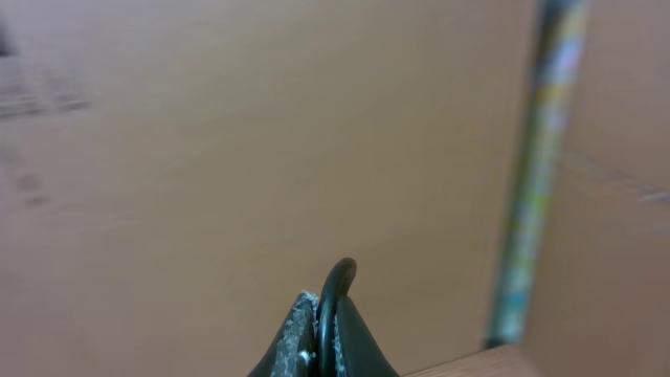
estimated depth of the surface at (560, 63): 446 millimetres
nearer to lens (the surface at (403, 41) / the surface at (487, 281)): the surface at (403, 41)
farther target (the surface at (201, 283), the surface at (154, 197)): the surface at (201, 283)
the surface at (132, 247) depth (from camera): 442 millimetres
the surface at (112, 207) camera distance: 415 millimetres
